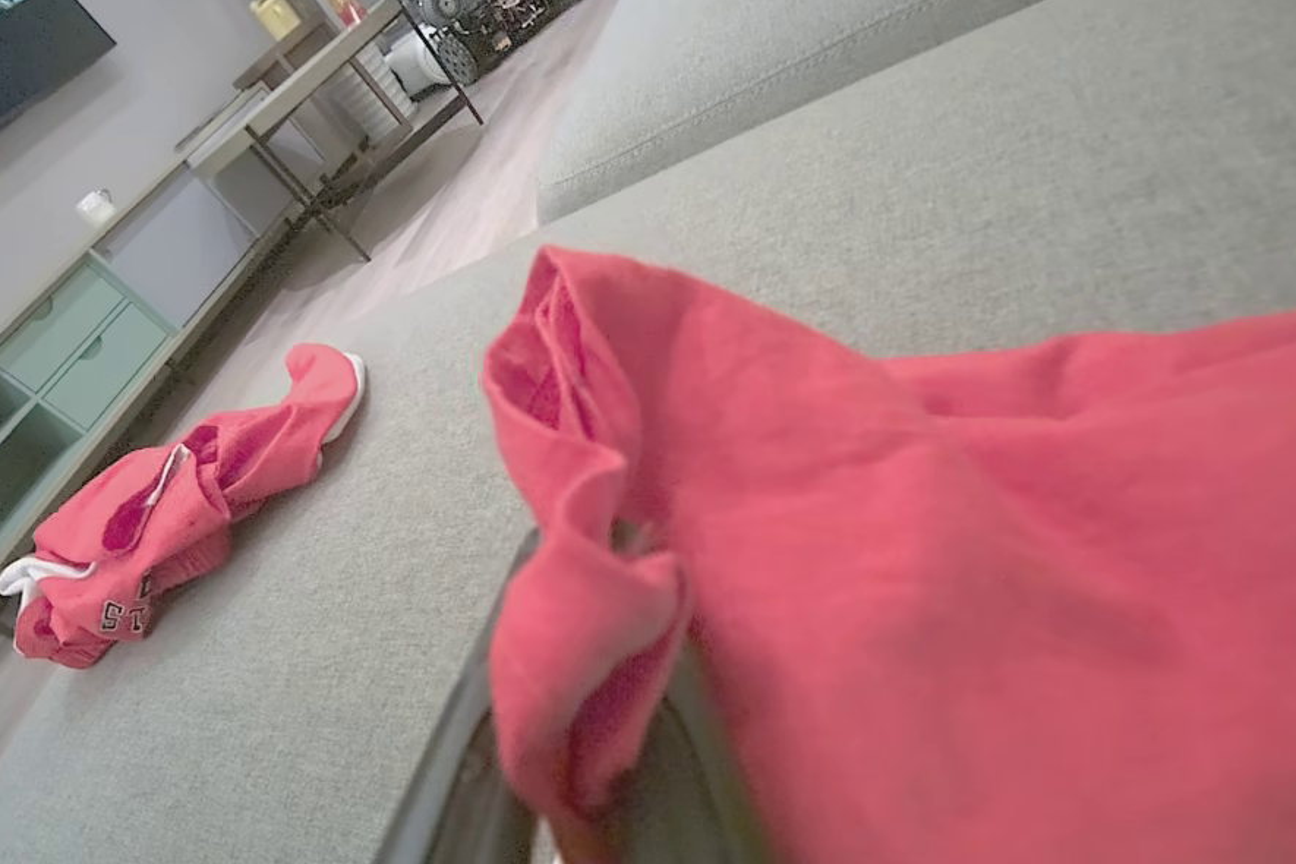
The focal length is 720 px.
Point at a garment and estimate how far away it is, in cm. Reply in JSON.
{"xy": [135, 538], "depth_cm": 35.0}
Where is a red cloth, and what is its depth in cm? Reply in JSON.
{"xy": [1078, 579], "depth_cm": 10.1}
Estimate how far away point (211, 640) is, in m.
0.33
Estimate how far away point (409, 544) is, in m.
0.28
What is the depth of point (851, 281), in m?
0.22
